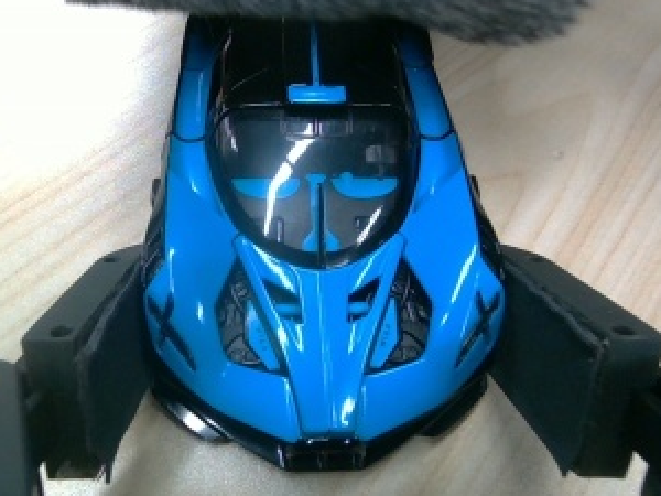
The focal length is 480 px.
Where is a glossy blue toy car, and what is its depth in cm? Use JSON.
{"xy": [320, 261], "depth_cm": 7.9}
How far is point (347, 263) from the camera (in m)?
0.08
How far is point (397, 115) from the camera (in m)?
0.09
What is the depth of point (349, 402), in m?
0.08
